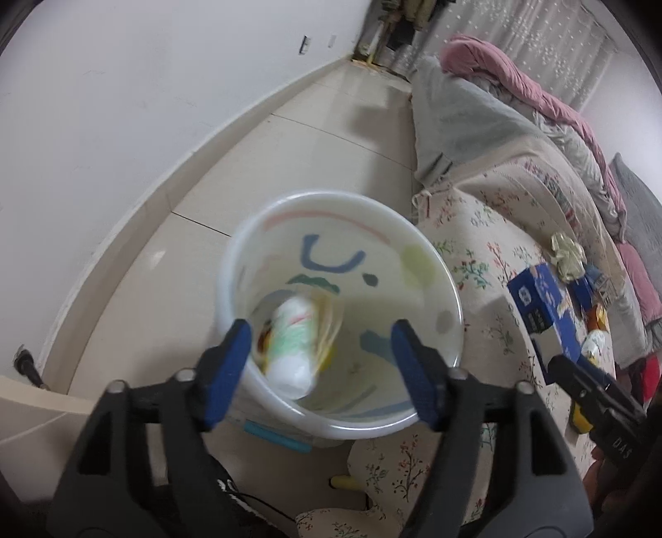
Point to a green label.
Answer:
(292, 347)

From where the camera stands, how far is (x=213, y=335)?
1.327 ft

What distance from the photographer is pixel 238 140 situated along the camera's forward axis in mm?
696

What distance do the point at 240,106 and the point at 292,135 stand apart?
0.226m

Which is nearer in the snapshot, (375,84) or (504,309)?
(504,309)

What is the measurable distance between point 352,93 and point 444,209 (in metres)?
1.334

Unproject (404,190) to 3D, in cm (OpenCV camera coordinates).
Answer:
(28.1, -23.5, 80.2)

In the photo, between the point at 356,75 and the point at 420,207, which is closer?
the point at 420,207

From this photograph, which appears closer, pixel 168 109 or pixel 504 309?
pixel 504 309

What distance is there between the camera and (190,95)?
388mm

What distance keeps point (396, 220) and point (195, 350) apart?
375 mm

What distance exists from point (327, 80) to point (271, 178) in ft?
3.632

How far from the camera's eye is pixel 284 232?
217 millimetres

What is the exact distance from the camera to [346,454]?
1.145 ft

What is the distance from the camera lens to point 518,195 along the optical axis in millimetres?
249

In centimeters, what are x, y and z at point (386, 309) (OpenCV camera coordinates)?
(7.2, 5.4, 27.2)

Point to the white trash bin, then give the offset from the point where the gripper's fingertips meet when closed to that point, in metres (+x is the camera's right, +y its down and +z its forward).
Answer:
[232, 274], offset (-0.052, -0.027, 0.013)

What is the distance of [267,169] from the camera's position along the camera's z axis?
0.667 meters

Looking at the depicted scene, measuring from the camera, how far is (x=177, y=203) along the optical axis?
518 mm
